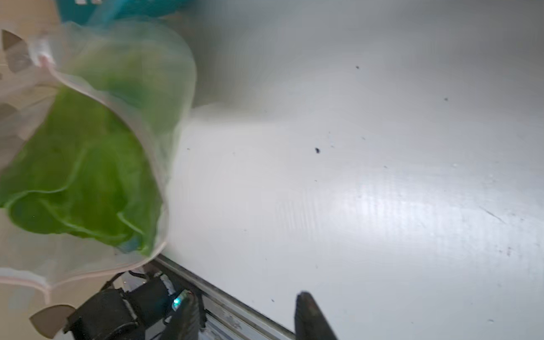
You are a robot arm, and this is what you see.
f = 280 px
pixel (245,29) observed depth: 23.4 centimeters
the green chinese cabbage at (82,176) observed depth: 14.5 centimeters
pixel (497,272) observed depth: 17.7 centimeters
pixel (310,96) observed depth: 21.6 centimeters
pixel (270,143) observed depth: 25.3 centimeters
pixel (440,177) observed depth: 17.9 centimeters
